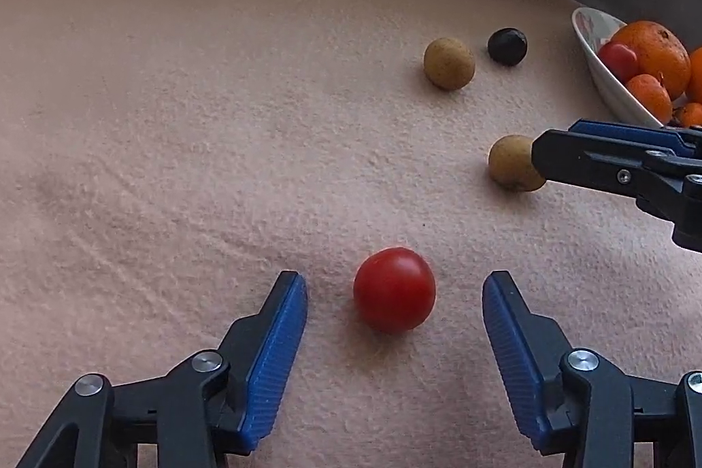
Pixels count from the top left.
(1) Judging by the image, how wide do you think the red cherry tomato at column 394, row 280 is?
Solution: 0.024 m
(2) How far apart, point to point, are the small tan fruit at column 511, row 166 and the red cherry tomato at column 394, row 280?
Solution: 0.083 m
